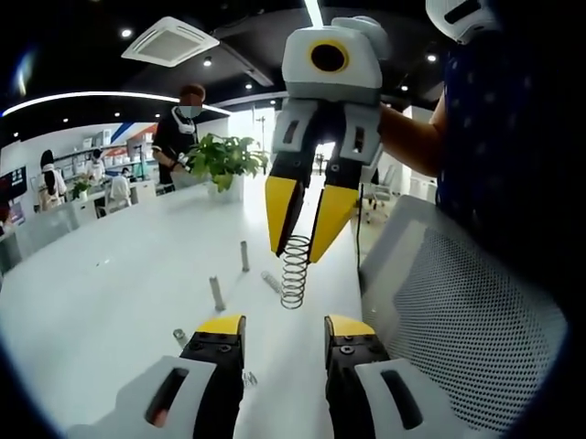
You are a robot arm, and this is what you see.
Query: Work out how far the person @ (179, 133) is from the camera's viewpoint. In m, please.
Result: ~1.155 meters
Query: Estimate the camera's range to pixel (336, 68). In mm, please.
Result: ~99 millimeters
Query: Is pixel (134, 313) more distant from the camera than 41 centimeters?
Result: No
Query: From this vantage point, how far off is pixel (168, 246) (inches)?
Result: ~16.9 inches
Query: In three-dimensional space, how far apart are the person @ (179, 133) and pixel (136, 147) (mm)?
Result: ~3380 millimeters
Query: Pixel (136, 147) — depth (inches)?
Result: ~119.6 inches
